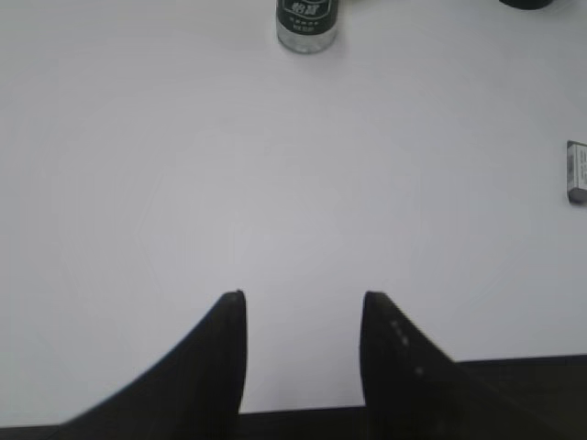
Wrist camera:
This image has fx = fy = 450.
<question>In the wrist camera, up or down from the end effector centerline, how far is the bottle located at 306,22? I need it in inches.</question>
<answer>Up by 3.1 in</answer>
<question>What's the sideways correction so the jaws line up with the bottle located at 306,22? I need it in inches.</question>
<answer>Right by 0.3 in</answer>
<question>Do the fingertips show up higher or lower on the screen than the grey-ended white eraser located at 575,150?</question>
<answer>Lower</answer>
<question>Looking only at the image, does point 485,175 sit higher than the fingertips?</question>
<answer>Yes</answer>
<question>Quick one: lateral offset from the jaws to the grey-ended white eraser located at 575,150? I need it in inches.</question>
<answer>Right by 9.3 in</answer>
